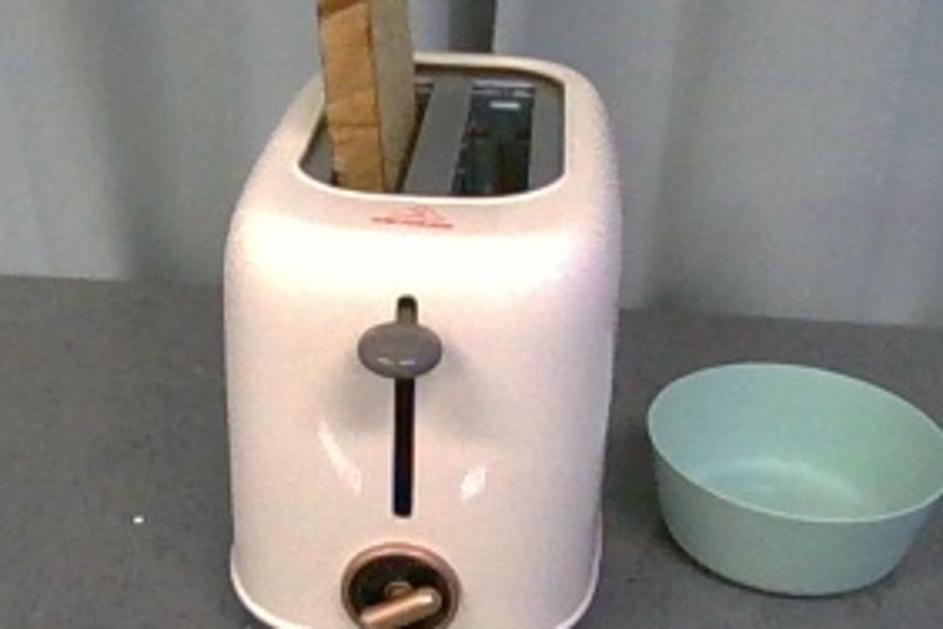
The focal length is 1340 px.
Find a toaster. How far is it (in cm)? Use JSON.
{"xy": [423, 326], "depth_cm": 39.1}
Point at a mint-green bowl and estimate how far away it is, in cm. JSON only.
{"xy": [800, 476], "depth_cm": 58.0}
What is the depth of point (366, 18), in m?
0.43
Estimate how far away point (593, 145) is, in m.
0.47
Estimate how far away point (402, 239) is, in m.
0.40
